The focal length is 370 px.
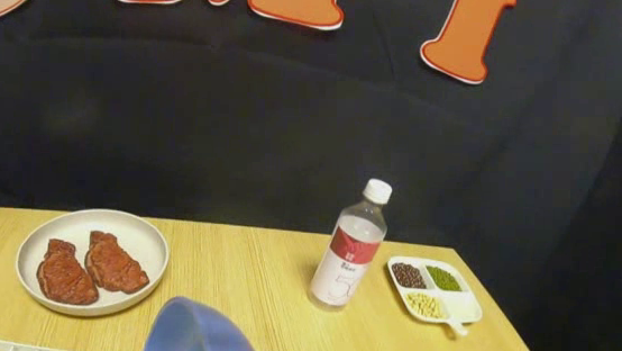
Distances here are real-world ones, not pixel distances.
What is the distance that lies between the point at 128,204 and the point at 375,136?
0.44 meters

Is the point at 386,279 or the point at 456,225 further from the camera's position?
the point at 456,225

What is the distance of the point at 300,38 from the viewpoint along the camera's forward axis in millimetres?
535

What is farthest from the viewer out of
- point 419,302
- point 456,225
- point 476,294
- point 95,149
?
point 456,225

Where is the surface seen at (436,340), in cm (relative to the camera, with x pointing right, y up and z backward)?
(17.7, -23.9, -42.8)

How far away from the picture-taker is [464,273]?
0.63m

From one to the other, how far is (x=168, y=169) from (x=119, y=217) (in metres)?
0.15

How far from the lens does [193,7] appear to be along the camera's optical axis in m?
0.48

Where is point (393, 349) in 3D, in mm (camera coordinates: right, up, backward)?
(107, -231, -390)

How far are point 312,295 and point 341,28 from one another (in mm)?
454

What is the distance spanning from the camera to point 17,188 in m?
0.51

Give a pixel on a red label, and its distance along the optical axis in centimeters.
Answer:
[351,246], 39.4 centimeters

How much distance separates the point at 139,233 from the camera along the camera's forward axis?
0.44 metres

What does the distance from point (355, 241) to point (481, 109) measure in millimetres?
452

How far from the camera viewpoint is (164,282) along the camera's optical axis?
1.295 ft

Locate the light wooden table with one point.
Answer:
(247, 280)

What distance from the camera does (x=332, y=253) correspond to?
16.14 inches

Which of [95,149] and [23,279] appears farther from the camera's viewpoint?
[95,149]

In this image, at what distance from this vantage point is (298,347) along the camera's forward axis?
1.158 ft
